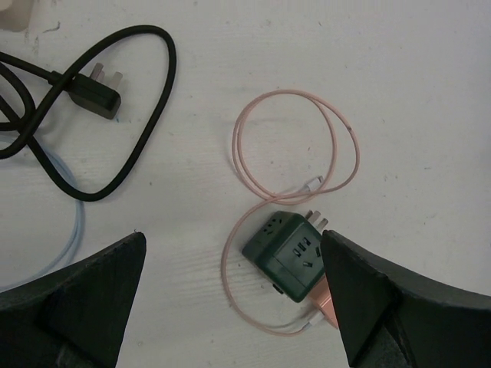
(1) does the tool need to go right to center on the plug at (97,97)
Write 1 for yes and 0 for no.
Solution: 0
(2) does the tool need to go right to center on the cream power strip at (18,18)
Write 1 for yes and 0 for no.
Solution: 0
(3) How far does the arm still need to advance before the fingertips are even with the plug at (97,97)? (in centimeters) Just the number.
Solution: 12.6
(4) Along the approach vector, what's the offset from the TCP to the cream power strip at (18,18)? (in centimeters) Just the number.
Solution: 17.9
